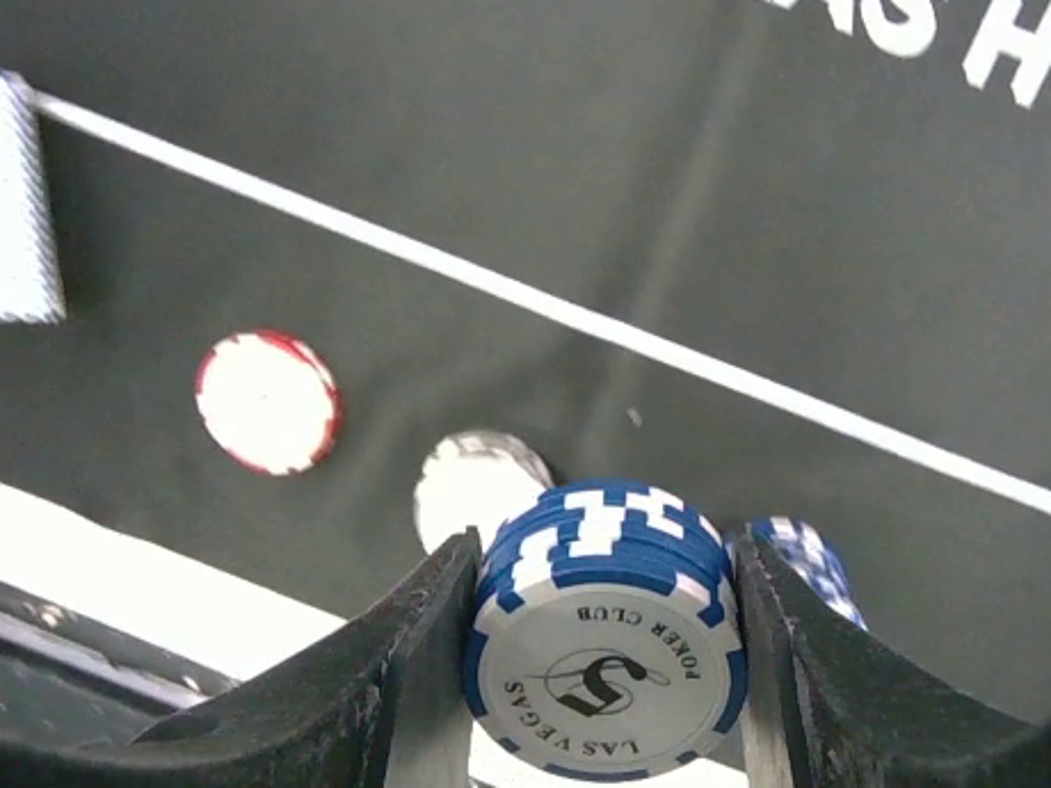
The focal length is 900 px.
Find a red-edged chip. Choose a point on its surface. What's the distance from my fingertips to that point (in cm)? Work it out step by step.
Where the fingertips would meet: at (611, 555), depth ~ 14.9 cm
Red-edged chip: at (268, 403), depth ~ 26.1 cm
Ahead = object depth - fingertip depth = 26.1 - 14.9 = 11.2 cm
Right of the fingertips ~ -10.5 cm
Down from the fingertips ~ -2.9 cm
Straight-line distance = sqrt(ahead**2 + right**2 + down**2) = sqrt(11.2**2 + (-10.5)**2 + (-2.9)**2) = 15.6 cm
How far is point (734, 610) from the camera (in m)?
0.126
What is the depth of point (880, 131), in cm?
22.9
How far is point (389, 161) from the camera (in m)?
0.243
